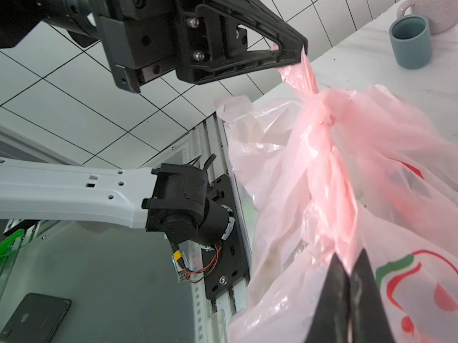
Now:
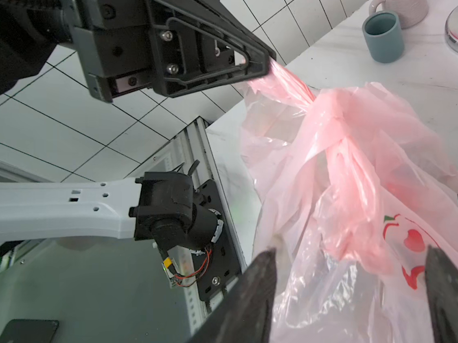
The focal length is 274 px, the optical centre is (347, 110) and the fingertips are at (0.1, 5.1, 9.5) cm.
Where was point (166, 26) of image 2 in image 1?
[195, 13]
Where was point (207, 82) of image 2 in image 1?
[235, 69]
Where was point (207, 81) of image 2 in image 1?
[236, 68]
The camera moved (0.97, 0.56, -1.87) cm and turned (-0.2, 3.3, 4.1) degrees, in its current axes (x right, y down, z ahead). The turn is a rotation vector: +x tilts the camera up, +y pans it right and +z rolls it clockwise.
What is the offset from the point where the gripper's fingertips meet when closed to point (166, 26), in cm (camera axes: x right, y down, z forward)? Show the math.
In image 1: (195, 13)
Lens distortion: small
Corrected for the turn = (195, 13) rotated by (0.2, -3.3, -4.1) degrees = (167, 21)
Shift in y = 21 - 26 = -5 px, too small to triangulate
Depth ~ 17.6 cm
Right of the camera ~ -11.6 cm
Down from the camera ~ -5.0 cm
Offset = (right, down, depth) - fingertips = (-11.6, -5.0, 17.6) - (0.1, 5.1, 9.5) = (-11.7, -10.1, 8.1) cm
Is that point where the fingertips would close? no
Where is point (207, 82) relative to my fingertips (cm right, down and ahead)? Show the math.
In image 1: (235, 69)
Lens distortion: small
Corrected for the turn = (235, 69) rotated by (0.2, -3.3, -4.1) degrees = (213, 76)
Shift in x = 213 - 207 = 6 px, too small to triangulate
Depth ~ 19.5 cm
Right of the camera ~ -10.0 cm
Down from the camera ~ -1.8 cm
Offset = (right, down, depth) - fingertips = (-10.0, -1.8, 19.5) - (0.1, 5.1, 9.5) = (-10.1, -6.9, 10.0) cm
Is that point where the fingertips would close? no
